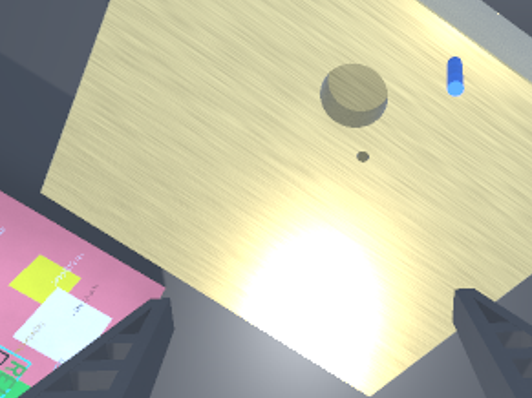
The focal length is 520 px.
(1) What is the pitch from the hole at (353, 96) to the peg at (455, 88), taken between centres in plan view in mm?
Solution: 31
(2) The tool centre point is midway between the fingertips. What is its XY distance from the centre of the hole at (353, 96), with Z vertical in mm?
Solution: 22
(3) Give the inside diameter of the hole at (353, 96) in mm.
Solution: 21
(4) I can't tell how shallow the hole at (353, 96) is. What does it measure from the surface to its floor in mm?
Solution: 13
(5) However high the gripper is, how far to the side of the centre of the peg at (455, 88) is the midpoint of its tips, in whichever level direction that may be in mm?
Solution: 43
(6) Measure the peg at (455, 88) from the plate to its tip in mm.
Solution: 20
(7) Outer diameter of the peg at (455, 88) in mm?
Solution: 4
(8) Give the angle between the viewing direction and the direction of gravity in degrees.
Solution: 37
